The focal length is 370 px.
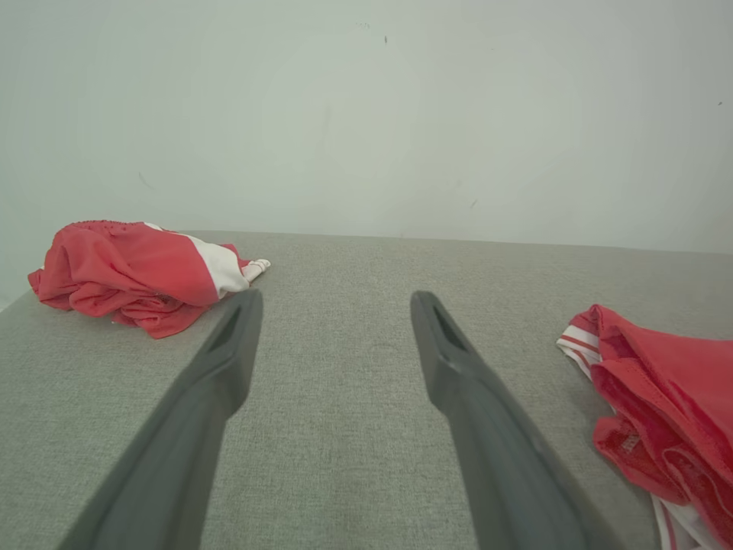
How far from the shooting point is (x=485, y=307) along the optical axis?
353 millimetres

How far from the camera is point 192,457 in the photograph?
6.1 cm

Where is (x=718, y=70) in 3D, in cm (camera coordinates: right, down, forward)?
(55.9, -32.5, 63.2)

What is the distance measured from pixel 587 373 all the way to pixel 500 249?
22.9 centimetres

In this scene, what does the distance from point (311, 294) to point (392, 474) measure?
0.18 metres

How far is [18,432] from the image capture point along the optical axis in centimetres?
20.3

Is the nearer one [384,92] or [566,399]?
[566,399]

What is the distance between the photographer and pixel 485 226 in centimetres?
71.6

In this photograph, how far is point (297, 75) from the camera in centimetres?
57.9

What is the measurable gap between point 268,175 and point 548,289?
471mm

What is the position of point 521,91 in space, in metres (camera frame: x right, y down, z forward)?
(0.241, -0.289, 0.620)

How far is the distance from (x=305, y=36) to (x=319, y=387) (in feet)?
1.76

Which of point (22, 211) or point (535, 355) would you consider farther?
point (22, 211)

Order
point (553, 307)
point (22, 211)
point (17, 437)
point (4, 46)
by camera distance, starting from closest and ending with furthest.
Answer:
1. point (17, 437)
2. point (553, 307)
3. point (4, 46)
4. point (22, 211)

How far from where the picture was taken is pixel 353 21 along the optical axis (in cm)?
55.7

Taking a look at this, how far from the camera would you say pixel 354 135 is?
2.055 ft

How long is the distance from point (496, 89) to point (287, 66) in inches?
12.96

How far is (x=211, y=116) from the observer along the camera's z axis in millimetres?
591

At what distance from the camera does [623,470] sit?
0.22 metres

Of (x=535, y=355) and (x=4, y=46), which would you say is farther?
(x=4, y=46)

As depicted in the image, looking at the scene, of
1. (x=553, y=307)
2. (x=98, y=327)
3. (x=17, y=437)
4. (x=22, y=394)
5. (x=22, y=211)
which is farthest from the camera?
(x=22, y=211)

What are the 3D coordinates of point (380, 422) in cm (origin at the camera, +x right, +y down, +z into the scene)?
(0.9, 9.5, 23.6)

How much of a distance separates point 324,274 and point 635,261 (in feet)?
1.29
